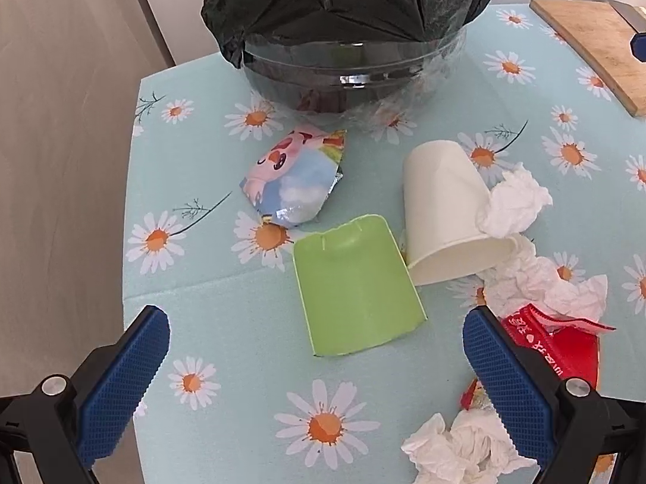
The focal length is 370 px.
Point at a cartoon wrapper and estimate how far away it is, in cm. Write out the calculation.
Position in the image: (290, 183)
Endpoints: (264, 216), (328, 133)
Apparent size = sqrt((328 - 264)**2 + (216 - 133)**2) = 105 px
Real size ~ 8.1 cm
Distance = focal length * real size / apparent size = 370 * 8.1 / 105 = 28.5 cm
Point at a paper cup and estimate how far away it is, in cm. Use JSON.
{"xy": [445, 191], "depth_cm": 23.2}
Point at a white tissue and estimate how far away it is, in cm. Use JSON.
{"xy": [518, 199], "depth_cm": 20.7}
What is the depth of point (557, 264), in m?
0.252
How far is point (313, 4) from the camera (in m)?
0.199
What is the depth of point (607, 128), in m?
0.314
